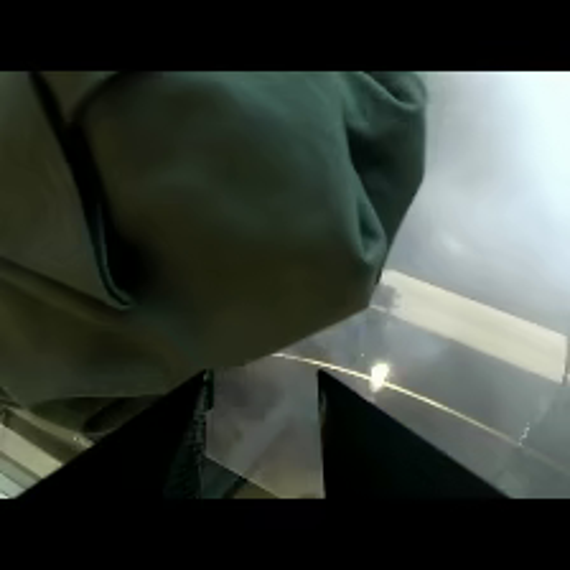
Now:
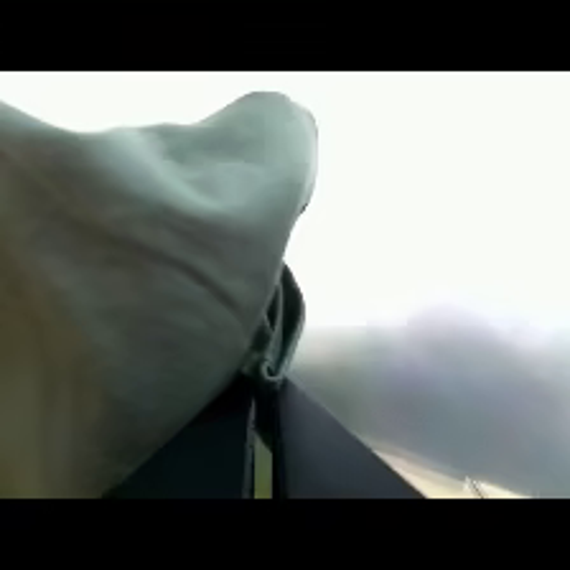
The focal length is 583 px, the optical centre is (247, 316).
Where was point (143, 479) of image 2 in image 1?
on the gripper
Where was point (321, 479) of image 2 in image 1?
on the gripper
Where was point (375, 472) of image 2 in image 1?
on the gripper
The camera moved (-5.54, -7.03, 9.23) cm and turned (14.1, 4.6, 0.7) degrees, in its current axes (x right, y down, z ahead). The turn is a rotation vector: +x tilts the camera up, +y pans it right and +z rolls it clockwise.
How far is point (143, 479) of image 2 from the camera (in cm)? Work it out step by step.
Match in image 1: it moves with the camera, so can't triangulate
Depth ≈ 9.9 cm
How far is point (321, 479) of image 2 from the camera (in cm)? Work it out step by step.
Match in image 1: it moves with the camera, so can't triangulate
Depth ≈ 10.5 cm
